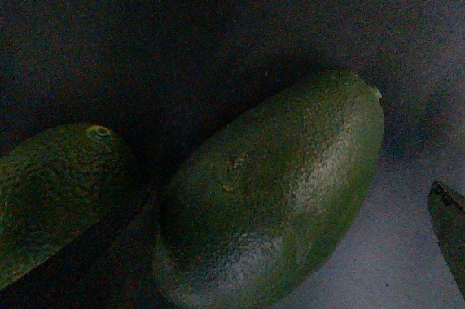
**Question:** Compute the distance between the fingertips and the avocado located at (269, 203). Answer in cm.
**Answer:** Approximately 1.6 centimeters.

